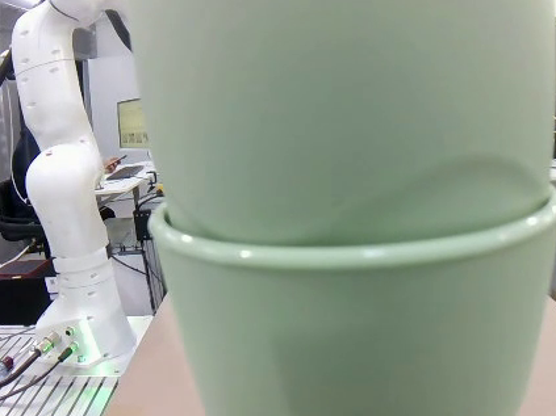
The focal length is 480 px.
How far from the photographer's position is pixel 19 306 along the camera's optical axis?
2.303m

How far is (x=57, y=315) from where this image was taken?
80.8cm

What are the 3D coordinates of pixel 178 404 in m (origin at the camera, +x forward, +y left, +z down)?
(0.465, 0.111, 0.207)

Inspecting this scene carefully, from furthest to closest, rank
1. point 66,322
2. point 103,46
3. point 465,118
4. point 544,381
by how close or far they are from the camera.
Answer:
1. point 103,46
2. point 66,322
3. point 544,381
4. point 465,118

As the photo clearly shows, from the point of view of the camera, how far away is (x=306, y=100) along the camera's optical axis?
0.190 feet

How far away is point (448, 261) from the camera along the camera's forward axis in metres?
0.059

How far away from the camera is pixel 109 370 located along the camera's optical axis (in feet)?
2.551

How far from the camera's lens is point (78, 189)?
726 mm

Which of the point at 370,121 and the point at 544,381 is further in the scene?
the point at 544,381

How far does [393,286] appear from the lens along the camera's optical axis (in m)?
0.060

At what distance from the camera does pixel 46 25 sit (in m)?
0.678

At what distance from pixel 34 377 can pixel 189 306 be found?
84.3 cm

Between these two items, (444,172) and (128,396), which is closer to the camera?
(444,172)

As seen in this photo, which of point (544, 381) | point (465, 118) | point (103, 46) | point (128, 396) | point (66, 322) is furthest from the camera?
point (103, 46)

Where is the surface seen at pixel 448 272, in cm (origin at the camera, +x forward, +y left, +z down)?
(6.0, -2.3, 0.8)

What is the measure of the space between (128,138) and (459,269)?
11.499ft

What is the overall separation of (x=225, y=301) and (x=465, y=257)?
3.5cm

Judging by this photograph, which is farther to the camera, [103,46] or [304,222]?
[103,46]

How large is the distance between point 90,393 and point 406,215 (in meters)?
0.805

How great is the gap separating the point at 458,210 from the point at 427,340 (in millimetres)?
19

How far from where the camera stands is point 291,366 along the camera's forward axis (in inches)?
2.68

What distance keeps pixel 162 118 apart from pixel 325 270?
0.111ft

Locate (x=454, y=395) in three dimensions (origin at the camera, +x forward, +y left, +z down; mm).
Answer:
(67, -28, 30)
